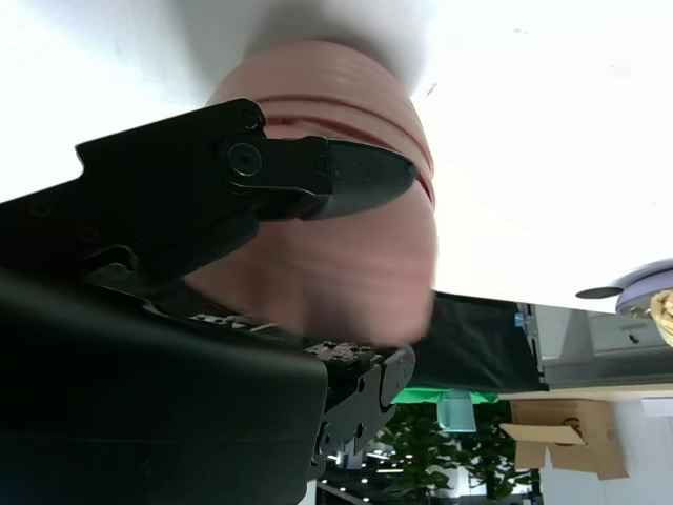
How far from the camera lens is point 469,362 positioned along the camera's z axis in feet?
2.984

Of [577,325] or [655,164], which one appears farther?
[577,325]

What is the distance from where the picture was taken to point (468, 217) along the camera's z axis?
38.6 cm

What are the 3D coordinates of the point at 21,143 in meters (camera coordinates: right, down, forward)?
(-0.223, -0.078, 0.287)

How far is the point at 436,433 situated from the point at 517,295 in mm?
3108

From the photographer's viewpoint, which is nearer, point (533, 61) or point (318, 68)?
point (318, 68)

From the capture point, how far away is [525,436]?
1765 mm

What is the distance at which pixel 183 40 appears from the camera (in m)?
0.204

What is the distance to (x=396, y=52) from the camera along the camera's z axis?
21.1 centimetres

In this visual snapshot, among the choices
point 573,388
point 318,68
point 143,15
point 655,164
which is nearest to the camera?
point 318,68

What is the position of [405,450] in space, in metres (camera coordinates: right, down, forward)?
(0.545, 1.616, 3.411)

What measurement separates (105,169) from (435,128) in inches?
9.06

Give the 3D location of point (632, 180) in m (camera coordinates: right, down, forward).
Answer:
(0.229, -0.058, 0.320)

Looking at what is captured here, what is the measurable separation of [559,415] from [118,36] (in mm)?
1961

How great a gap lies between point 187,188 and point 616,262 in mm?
516

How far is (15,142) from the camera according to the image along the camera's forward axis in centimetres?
28.5

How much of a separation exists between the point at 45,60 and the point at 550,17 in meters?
0.254

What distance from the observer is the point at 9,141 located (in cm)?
28.4

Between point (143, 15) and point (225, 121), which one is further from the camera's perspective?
point (143, 15)

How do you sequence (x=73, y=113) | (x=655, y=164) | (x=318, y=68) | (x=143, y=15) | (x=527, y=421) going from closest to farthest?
1. (x=318, y=68)
2. (x=143, y=15)
3. (x=73, y=113)
4. (x=655, y=164)
5. (x=527, y=421)

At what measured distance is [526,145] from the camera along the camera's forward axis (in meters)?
0.284

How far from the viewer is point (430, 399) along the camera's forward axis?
976 mm

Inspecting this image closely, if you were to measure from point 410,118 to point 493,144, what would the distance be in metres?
0.144
